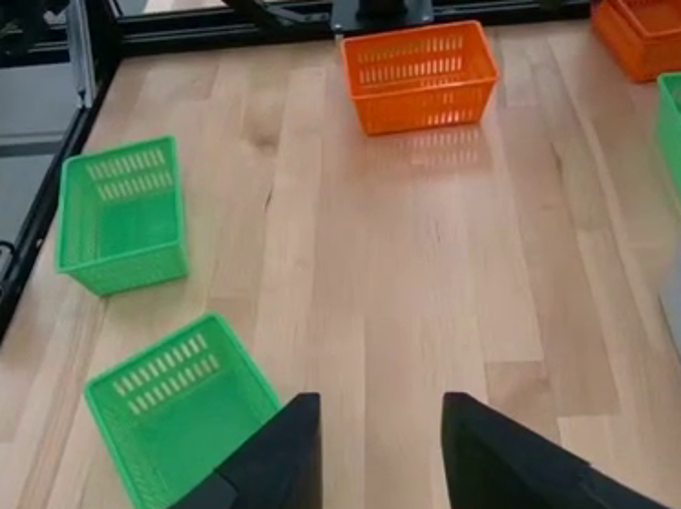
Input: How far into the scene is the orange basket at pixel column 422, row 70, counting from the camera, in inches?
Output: 27.2 inches.
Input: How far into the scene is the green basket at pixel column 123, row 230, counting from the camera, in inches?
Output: 23.7 inches.
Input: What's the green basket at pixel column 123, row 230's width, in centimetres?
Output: 12.0 centimetres.
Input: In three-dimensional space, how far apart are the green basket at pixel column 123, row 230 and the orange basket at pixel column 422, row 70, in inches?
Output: 15.3 inches.
